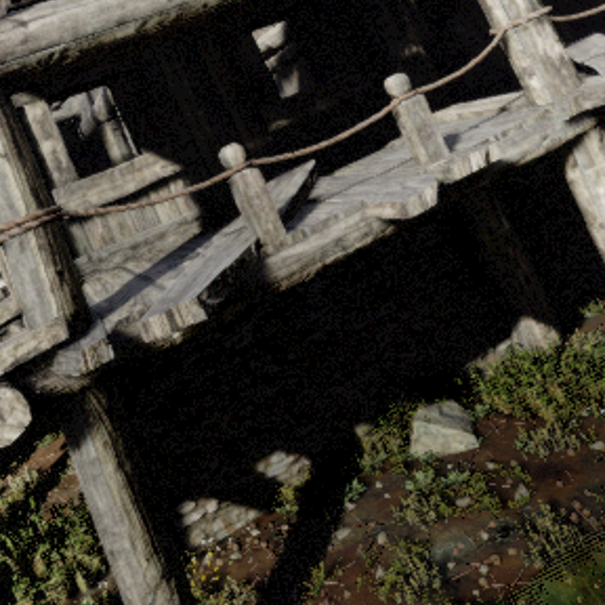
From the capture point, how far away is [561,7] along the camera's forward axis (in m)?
10.8

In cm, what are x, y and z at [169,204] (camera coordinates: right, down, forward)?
(-141, -104, 684)

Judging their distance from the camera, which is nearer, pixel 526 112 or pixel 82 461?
pixel 82 461

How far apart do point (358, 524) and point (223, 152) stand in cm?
373

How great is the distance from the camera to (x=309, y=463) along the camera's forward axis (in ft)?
24.7

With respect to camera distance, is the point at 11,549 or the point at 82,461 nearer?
the point at 82,461

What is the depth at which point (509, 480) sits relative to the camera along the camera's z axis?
6561 millimetres

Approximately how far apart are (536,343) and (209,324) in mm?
4793

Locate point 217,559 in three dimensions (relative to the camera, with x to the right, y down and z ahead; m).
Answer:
(-0.87, 2.33, 6.88)

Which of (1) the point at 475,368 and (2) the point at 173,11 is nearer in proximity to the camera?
(2) the point at 173,11

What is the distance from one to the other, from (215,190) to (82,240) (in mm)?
1481

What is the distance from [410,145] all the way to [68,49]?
2.80 m

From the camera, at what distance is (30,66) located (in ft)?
14.2

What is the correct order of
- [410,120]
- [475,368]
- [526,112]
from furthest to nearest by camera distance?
[475,368] → [526,112] → [410,120]

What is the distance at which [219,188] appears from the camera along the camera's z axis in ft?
23.0

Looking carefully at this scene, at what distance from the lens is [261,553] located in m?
6.82

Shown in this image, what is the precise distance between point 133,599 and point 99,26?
387cm

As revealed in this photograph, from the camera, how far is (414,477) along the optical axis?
7.09 m

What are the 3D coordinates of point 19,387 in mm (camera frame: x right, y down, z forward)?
(-1760, 505, 4125)

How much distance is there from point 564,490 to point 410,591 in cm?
158

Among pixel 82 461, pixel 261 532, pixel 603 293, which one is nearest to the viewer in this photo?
pixel 82 461

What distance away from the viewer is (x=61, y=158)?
6.41 metres

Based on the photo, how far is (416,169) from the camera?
5394mm
